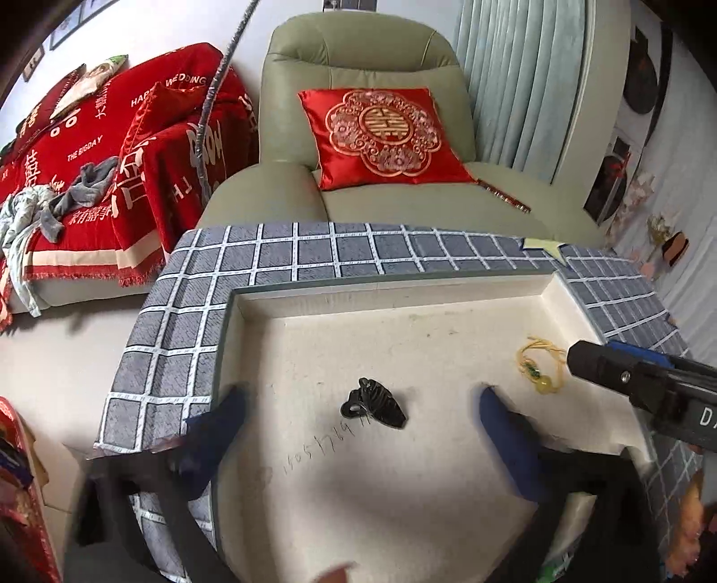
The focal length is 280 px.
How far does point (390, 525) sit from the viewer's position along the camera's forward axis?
0.114 metres

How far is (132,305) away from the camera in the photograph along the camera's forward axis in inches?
33.95

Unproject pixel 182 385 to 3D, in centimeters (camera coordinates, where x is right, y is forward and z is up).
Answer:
(-12.8, 16.2, -5.6)

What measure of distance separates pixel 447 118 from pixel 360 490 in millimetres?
1026

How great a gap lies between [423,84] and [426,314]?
92.8 centimetres

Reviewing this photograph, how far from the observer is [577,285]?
0.879ft

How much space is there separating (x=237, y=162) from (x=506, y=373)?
112.4cm

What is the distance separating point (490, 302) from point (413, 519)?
185 mm

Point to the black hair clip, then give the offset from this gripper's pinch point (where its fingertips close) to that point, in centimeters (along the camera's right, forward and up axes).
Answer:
(374,406), offset (0.8, 1.6, -2.1)

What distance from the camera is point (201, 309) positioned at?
8.21 inches

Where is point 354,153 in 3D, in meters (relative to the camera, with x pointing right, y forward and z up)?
(-0.018, 0.587, 0.364)

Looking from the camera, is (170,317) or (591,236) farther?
(591,236)

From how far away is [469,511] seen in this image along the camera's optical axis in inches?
4.64

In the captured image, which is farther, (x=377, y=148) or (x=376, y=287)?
(x=377, y=148)

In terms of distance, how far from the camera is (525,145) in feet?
2.381

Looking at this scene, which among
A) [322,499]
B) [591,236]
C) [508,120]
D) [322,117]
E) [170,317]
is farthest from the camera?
[508,120]

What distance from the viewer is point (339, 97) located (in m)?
0.600

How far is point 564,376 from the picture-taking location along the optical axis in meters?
0.180
